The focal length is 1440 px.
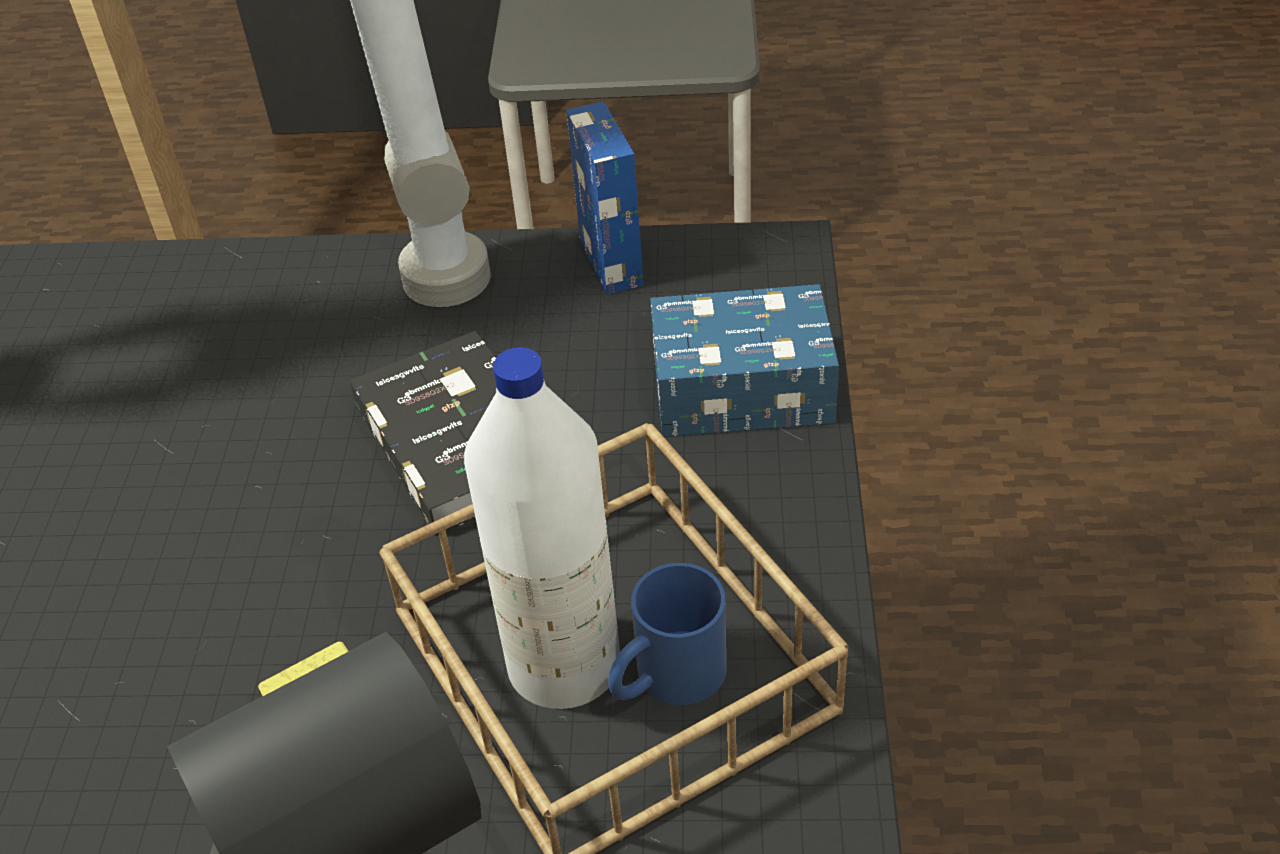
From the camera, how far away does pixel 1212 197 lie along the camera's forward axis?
9.009 feet

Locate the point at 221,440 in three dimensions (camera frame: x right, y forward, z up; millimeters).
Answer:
(-379, 1303, -12)

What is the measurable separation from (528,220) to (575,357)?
1.187 metres

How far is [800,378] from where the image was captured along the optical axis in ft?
4.046

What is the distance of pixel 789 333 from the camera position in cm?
125.7

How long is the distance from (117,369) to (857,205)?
1.727 metres

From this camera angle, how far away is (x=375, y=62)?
124.4 cm

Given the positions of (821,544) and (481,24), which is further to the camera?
(481,24)

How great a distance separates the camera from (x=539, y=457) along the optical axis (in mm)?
907

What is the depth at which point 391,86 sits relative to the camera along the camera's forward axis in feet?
4.124

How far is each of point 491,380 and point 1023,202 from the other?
1.760 meters

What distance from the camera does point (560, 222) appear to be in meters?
2.805

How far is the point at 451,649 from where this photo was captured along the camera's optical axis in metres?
1.024

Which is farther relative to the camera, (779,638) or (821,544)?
(821,544)

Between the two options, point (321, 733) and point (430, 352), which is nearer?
point (321, 733)

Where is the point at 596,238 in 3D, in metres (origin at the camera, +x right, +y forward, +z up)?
(-0.042, 1.393, 0.182)

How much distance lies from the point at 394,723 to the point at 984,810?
4.906ft

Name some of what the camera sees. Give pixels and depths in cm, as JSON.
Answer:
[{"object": "box", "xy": [744, 360], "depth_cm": 123.5}]
